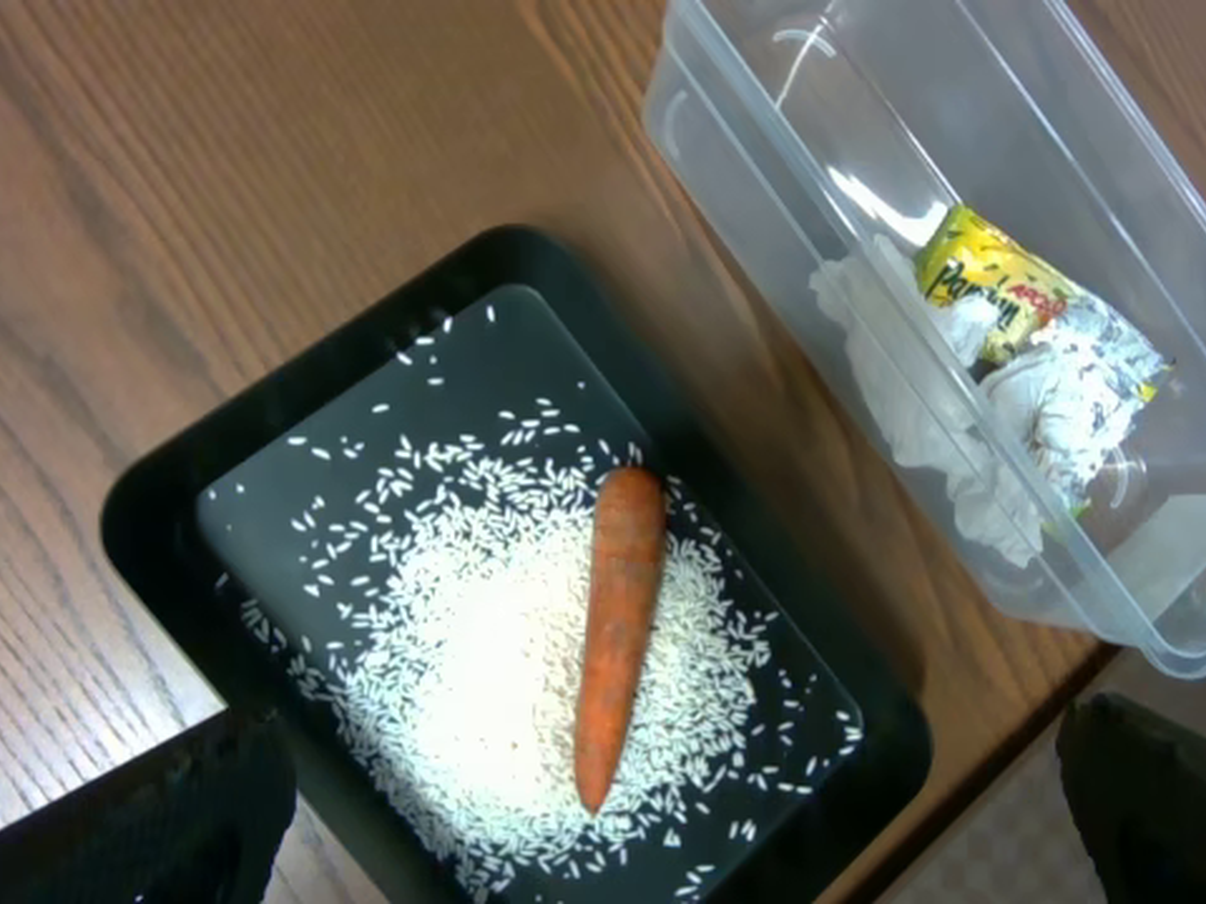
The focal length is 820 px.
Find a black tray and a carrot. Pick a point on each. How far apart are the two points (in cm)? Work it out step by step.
Black tray: at (172, 513), depth ≈ 29.3 cm
Carrot: at (629, 513), depth ≈ 31.1 cm
Difference across the image ≈ 16.5 cm
Depth difference = 31.1 - 29.3 = 1.8 cm
Straight-line distance = √(difference across the image² + depth difference²) = √(16.5² + 1.8²) = 16.6 cm
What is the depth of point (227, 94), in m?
0.32
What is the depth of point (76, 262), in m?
0.30
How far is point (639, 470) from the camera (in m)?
0.32
